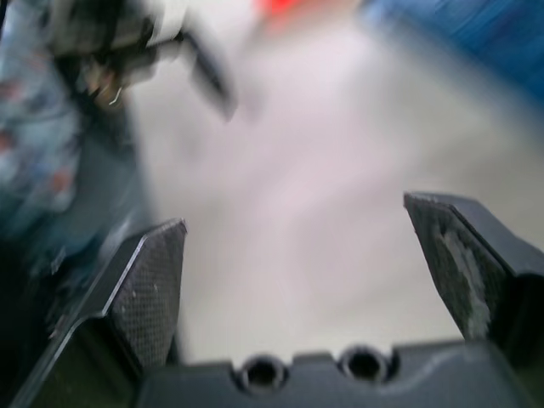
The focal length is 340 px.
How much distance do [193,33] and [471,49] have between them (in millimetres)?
186

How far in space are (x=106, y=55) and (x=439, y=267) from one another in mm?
250

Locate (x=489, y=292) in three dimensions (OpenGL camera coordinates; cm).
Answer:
(4.3, -1.7, -6.4)

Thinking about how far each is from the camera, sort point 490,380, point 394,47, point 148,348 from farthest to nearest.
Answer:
point 394,47 → point 148,348 → point 490,380

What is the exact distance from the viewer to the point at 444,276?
0.268 feet

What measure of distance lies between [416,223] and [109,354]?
84mm

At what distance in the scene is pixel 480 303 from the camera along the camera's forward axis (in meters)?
0.067

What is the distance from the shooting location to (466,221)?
0.234ft

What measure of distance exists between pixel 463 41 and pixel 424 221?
17.0 centimetres

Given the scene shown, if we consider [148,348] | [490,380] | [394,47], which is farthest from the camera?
[394,47]

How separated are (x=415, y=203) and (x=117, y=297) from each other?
79 millimetres

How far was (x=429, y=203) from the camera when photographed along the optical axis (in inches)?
3.38

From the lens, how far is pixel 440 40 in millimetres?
218

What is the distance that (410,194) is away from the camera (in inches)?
3.89

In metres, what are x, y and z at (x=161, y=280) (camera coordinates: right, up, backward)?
(-0.026, -0.018, -0.081)

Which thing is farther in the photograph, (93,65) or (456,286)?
(93,65)

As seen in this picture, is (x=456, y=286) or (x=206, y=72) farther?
(x=206, y=72)

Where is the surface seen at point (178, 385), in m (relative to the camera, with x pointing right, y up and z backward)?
(-0.013, -0.027, -0.049)

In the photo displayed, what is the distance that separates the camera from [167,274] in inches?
3.38

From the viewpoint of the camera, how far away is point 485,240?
65 mm

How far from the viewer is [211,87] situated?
25.2 cm

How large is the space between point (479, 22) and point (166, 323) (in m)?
0.227
